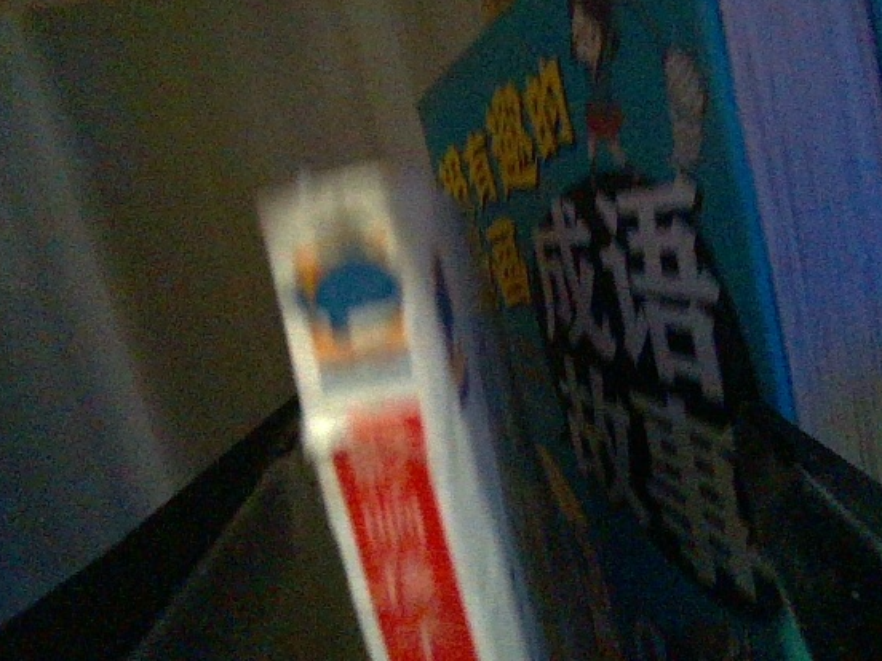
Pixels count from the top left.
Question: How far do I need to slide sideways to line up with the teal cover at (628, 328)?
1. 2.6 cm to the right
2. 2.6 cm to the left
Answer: 1

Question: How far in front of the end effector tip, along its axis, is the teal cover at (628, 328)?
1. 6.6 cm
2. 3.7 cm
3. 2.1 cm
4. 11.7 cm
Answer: 2

